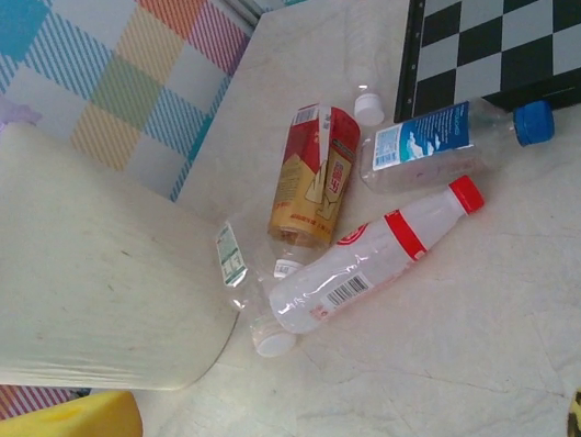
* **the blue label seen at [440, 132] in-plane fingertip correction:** right: 7 cm, then up: 0 cm
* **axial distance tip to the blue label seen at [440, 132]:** 28 cm
